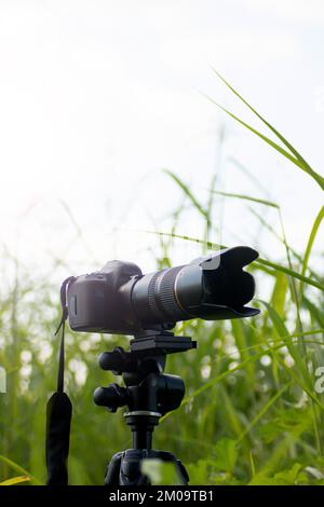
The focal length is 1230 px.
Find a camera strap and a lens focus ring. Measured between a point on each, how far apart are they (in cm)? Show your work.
Camera strap: at (58, 410), depth ≈ 194.6 cm
Lens focus ring: at (164, 295), depth ≈ 179.5 cm
Offset across the image ≈ 25.2 cm
Depth offset = 194.6 − 179.5 = 15.1 cm
Distance = √(offset across the image² + depth offset²) = √(25.2² + 15.1²) = 29.4 cm
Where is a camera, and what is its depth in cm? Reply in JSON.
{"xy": [162, 293], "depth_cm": 180.0}
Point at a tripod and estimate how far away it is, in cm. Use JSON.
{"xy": [143, 400], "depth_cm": 187.3}
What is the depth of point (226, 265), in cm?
175.7
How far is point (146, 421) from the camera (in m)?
1.868
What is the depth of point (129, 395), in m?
1.897
